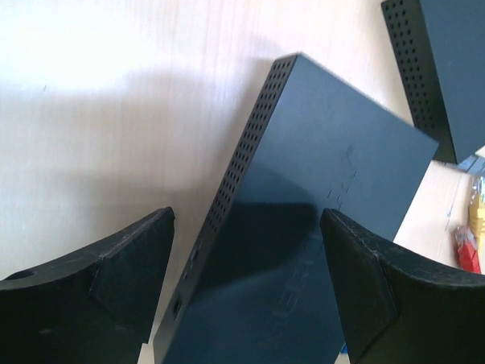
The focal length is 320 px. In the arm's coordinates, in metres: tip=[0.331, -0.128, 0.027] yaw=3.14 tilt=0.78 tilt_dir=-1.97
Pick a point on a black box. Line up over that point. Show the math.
Black box: pixel (318, 146)
Going straight down, the gripper lands at: (247, 214)
Error right in the picture ≈ 0.032 m
Error up in the picture ≈ 0.031 m
Picture right, in the arm's axes = (cos(yaw), sin(yaw)) = (cos(3.14), sin(3.14)) = (-1.000, 0.002)
Picture up, in the arm's axes = (-sin(yaw), cos(yaw)) = (-0.002, -1.000)
Move = error right × picture right + error up × picture up = 0.032 × (-1.000, 0.002) + 0.031 × (-0.002, -1.000) = (-0.032, -0.031) m
Target = tip + move = (0.331, -0.128) + (-0.032, -0.031) = (0.299, -0.159) m
Length of the move = √((-0.032)² + (-0.031)²) = 0.045 m
Lined up before moving (within 0.02 m)? 0.045 ≥ 0.02, so no
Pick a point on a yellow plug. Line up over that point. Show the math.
Yellow plug: pixel (481, 211)
Going straight down, the gripper lands at: (247, 214)
Error right in the picture ≈ 0.179 m
Error up in the picture ≈ -0.022 m
Picture right, in the arm's axes = (cos(yaw), sin(yaw)) = (cos(3.14), sin(3.14)) = (-1.000, 0.002)
Picture up, in the arm's axes = (-sin(yaw), cos(yaw)) = (-0.002, -1.000)
Move = error right × picture right + error up × picture up = 0.179 × (-1.000, 0.002) + (-0.022) × (-0.002, -1.000) = (-0.179, 0.022) m
Target = tip + move = (0.331, -0.128) + (-0.179, 0.022) = (0.152, -0.106) m
Length of the move = √((-0.179)² + 0.022²) = 0.180 m
Lined up before moving (within 0.02 m)? 0.180 ≥ 0.02, so no
